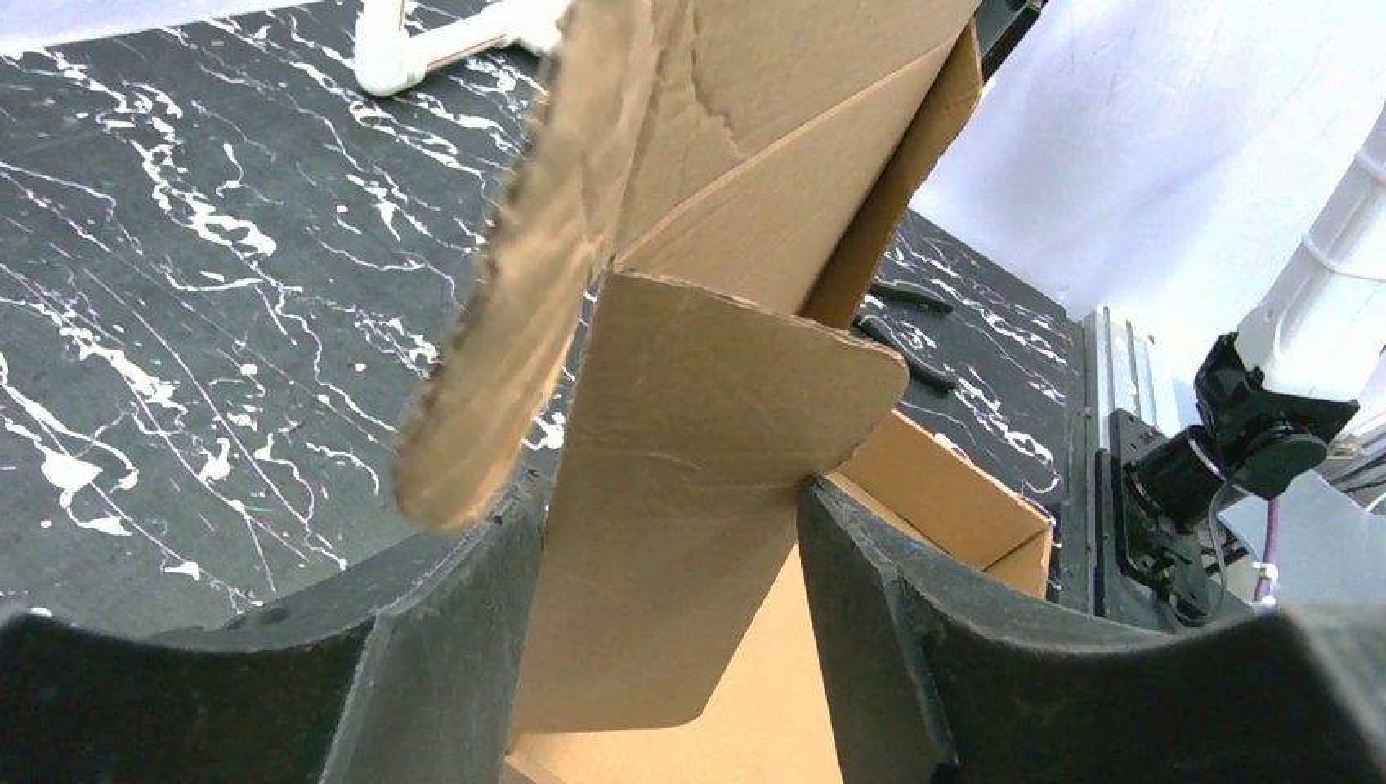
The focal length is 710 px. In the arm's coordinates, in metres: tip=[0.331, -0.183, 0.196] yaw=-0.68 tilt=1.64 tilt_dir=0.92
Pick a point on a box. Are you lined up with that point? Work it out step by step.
Box: at (666, 644)
Going straight down, the gripper lands at: (669, 482)
Offset right in the picture ≈ 0.015 m
Offset up in the picture ≈ -0.015 m
Picture right, in the arm's axes = (cos(yaw), sin(yaw)) = (cos(-0.68), sin(-0.68)) = (0.778, -0.629)
Picture up, in the arm's axes = (-sin(yaw), cos(yaw)) = (0.629, 0.778)
Move = offset right × picture right + offset up × picture up = 0.015 × (0.778, -0.629) + (-0.015) × (0.629, 0.778) = (0.002, -0.021) m
New position = tip + move = (0.331, -0.183) + (0.002, -0.021) = (0.333, -0.204) m
Length of the move = √(0.002² + (-0.021)²) = 0.021 m
Lined up (within 0.02 m)? 0.021 ≥ 0.02, so no
